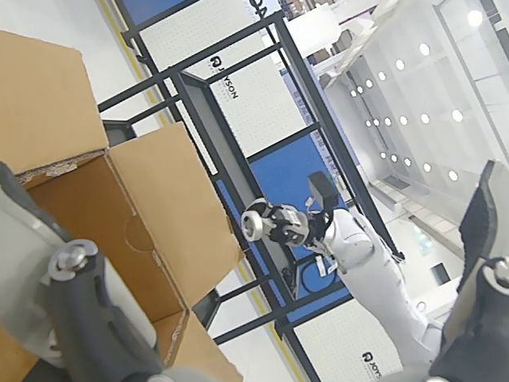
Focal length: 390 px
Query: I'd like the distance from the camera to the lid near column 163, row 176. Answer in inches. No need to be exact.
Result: Somewhere near 20in.
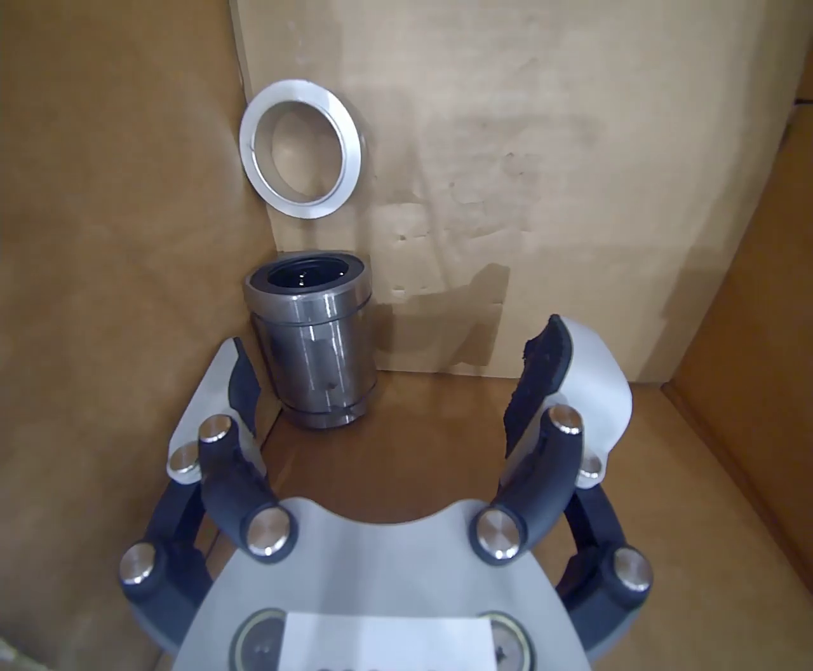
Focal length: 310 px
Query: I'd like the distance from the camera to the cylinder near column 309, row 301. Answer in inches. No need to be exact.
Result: Somewhere near 4in.
